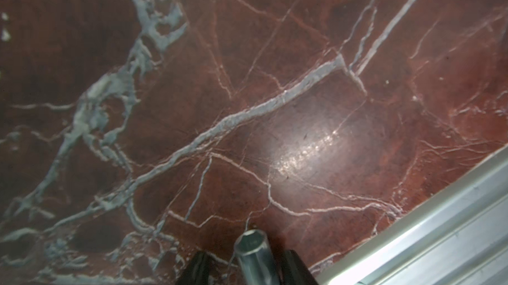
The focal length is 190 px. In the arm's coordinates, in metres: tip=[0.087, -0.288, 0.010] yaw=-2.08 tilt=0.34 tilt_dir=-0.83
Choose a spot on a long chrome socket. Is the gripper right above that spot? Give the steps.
Long chrome socket: at (257, 271)
Going straight down, the gripper lands at: (244, 257)
Error right in the image ≈ 0.005 m
Error up in the image ≈ -0.003 m
Image right, in the arm's axes = (cos(yaw), sin(yaw)) = (cos(-2.08), sin(-2.08)) = (-0.487, -0.873)
Image up, in the arm's axes = (-sin(yaw), cos(yaw)) = (0.873, -0.487)
Move = error right × image right + error up × image up = 0.005 × (-0.487, -0.873) + (-0.003) × (0.873, -0.487) = (-0.005, -0.003) m
Goal = tip + move = (0.087, -0.288) + (-0.005, -0.003) = (0.082, -0.291) m
Length of the move = √((-0.005)² + (-0.003)²) = 0.006 m
Lined up (within 0.02 m)? 0.006 < 0.02, so yes
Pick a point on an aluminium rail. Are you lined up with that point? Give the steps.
Aluminium rail: at (441, 231)
Going straight down, the gripper lands at: (244, 257)
Error right in the image ≈ 0.114 m
Error up in the image ≈ 0.004 m
Image right, in the arm's axes = (cos(yaw), sin(yaw)) = (cos(-2.08), sin(-2.08)) = (-0.487, -0.873)
Image up, in the arm's axes = (-sin(yaw), cos(yaw)) = (0.873, -0.487)
Move = error right × image right + error up × image up = 0.114 × (-0.487, -0.873) + 0.004 × (0.873, -0.487) = (-0.052, -0.101) m
Goal = tip + move = (0.087, -0.288) + (-0.052, -0.101) = (0.035, -0.389) m
Length of the move = √((-0.052)² + (-0.101)²) = 0.114 m
Lined up (within 0.02 m)? 0.114 ≥ 0.02, so no
